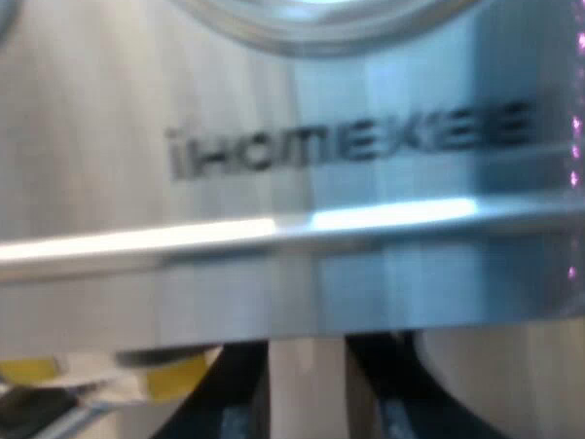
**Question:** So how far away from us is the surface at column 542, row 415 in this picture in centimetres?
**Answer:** 21.4

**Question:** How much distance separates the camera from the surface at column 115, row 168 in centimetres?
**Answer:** 7.7

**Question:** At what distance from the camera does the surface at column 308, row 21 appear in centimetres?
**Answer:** 7.0

